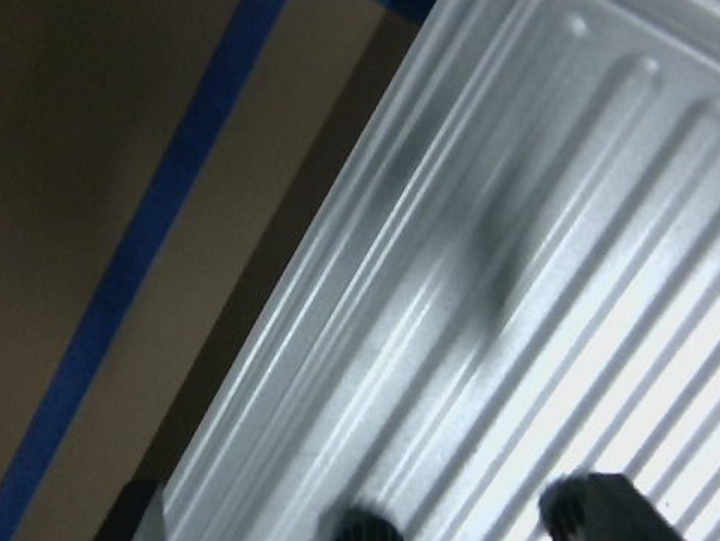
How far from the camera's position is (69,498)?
198mm

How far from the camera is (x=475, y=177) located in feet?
0.57

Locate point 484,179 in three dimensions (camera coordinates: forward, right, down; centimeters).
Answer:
(17.4, 3.1, -2.3)

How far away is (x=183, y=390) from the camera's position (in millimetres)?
189

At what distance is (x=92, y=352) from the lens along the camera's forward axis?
18.7 cm

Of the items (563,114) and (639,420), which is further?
(639,420)

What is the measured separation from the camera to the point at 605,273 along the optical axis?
0.18 meters

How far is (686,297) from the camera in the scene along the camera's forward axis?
0.18m

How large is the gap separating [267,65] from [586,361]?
0.11 m

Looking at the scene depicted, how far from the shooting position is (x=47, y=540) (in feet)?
0.66

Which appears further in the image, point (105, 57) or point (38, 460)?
point (38, 460)

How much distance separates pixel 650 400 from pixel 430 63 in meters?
0.10

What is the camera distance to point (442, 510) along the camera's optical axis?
19.7 cm

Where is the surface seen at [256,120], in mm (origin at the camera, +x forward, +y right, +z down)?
(171, -26, -37)

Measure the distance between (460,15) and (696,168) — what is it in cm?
6.8

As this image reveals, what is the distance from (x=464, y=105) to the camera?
0.17 meters

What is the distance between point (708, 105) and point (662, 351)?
0.06 metres

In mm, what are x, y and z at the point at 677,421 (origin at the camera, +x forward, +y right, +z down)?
(190, 83, 40)

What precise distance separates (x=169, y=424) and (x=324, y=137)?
9.0cm

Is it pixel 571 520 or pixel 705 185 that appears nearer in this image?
pixel 705 185

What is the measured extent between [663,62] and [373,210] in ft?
0.25
